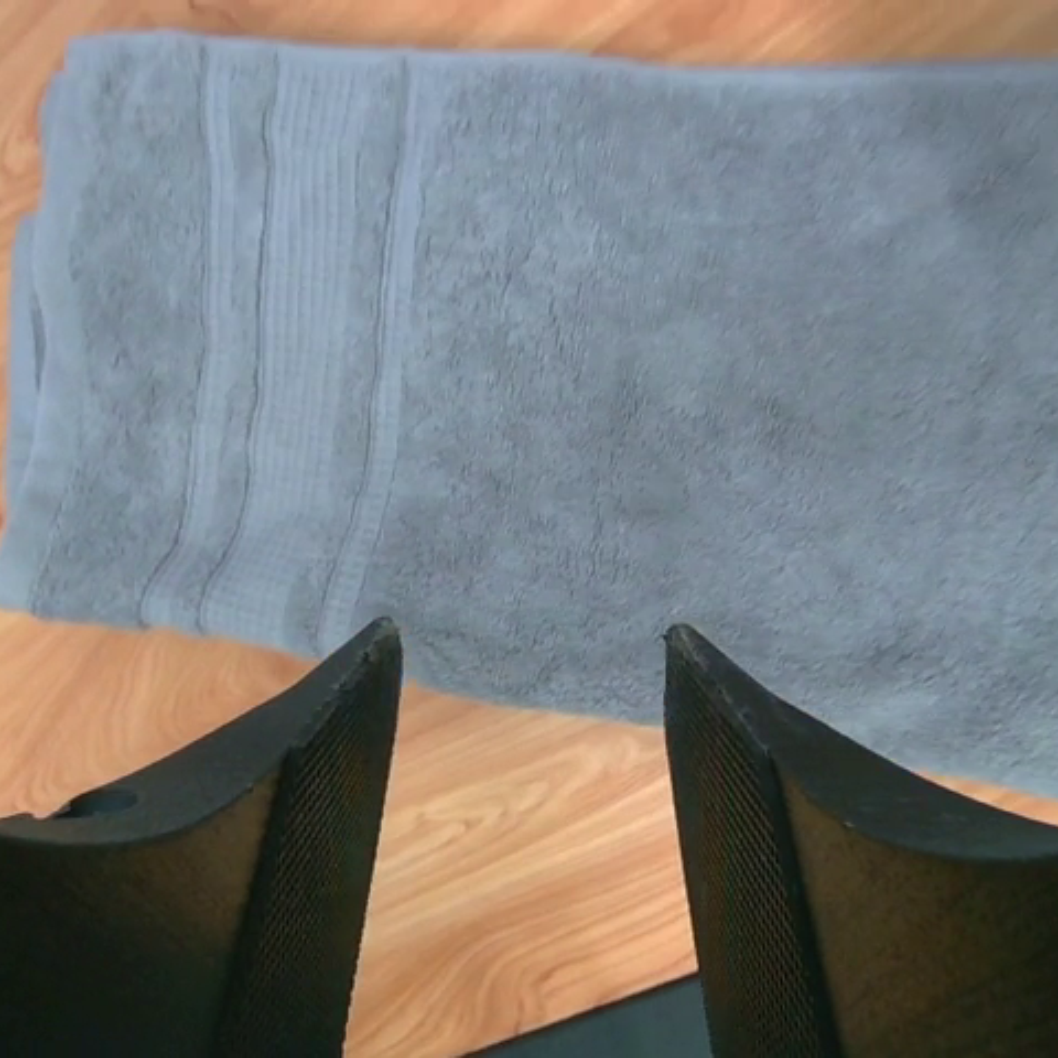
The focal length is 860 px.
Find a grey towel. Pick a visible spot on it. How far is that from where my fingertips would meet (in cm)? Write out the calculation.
Where the fingertips would meet: pixel (530, 653), depth ≈ 14.9 cm
Grey towel: pixel (534, 358), depth ≈ 25.3 cm
Forward = object depth - fingertip depth = 25.3 - 14.9 = 10.4 cm
Right of the fingertips ≈ 0.0 cm
Down from the fingertips ≈ -7.2 cm
Distance = √(forward² + right² + down²) = √(10.4² + 0.0² + (-7.2)²) = 12.6 cm
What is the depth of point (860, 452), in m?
0.23
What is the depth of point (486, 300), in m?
0.25
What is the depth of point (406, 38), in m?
0.26
